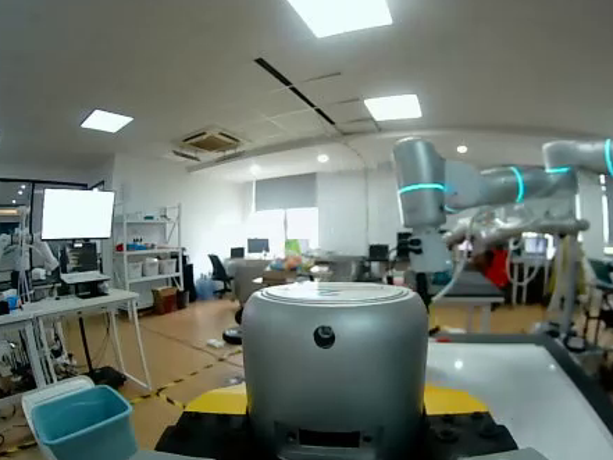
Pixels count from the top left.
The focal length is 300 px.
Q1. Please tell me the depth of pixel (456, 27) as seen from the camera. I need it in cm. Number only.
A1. 161.0

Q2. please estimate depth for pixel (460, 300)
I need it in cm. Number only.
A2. 142.1

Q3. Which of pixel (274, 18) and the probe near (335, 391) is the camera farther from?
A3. pixel (274, 18)

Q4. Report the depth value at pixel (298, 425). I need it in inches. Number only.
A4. 2.5

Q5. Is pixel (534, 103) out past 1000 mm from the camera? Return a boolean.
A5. true

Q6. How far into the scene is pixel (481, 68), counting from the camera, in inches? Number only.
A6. 81.7

